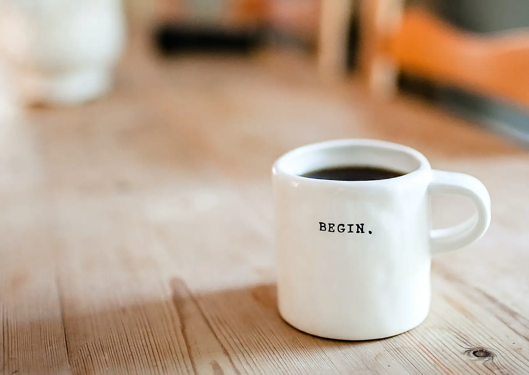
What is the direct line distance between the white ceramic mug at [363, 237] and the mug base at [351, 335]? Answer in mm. 57 millimeters.
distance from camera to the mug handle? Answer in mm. 493 millimeters.
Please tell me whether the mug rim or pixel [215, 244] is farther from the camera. Pixel [215, 244].
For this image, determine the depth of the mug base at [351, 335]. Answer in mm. 475 millimeters.
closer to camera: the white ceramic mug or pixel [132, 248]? The white ceramic mug.
